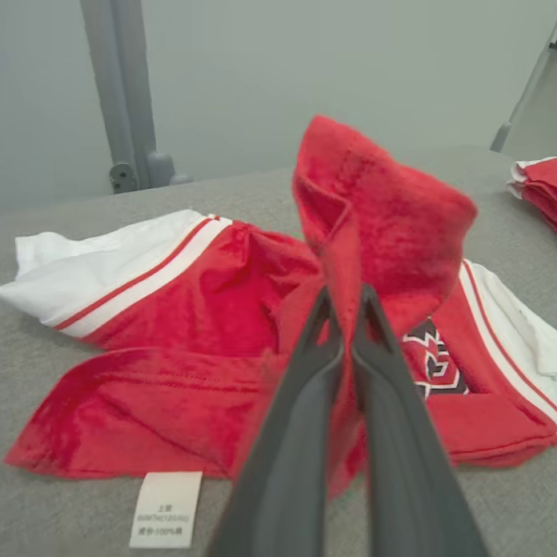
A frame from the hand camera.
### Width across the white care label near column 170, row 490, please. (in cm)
2.4

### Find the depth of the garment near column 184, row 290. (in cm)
21.8

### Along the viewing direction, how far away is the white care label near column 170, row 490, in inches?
6.6

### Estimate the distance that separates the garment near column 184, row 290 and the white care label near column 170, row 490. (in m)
0.100

